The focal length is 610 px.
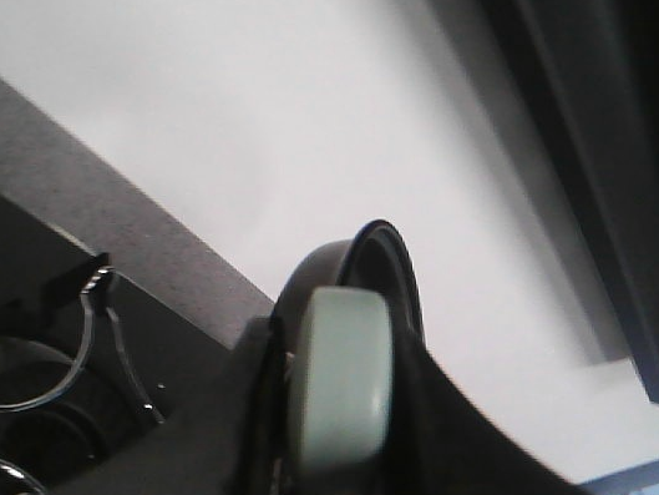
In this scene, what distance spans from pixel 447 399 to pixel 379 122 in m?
0.425

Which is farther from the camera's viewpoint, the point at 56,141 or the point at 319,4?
the point at 56,141

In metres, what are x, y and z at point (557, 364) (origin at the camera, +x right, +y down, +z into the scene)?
(0.304, 0.156, 0.820)

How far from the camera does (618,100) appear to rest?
448 mm

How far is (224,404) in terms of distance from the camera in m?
0.086

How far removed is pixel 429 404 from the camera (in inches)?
3.48

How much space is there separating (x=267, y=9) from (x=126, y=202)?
0.664 ft

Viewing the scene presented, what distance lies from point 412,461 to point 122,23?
41.1 centimetres

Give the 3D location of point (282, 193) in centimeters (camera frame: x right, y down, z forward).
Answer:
(-4.3, -4.8, 55.0)

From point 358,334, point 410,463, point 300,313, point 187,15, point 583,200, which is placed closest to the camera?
point 410,463

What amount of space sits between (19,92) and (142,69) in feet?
0.309

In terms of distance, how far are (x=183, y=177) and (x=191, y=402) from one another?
45.9 centimetres

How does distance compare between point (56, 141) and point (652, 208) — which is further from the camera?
point (652, 208)

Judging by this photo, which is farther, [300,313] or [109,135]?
[109,135]

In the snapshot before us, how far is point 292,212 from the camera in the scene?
57.0 cm

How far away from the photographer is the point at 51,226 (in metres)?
0.417

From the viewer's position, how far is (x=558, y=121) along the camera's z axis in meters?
0.459

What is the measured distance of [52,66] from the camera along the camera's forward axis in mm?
437

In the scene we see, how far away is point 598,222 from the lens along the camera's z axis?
0.528 meters

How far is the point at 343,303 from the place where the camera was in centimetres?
11.0

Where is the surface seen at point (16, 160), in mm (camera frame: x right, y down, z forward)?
(-213, -60, 420)

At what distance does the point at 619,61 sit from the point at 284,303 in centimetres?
36.4

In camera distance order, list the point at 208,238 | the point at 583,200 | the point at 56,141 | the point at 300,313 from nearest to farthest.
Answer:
the point at 300,313 → the point at 56,141 → the point at 583,200 → the point at 208,238
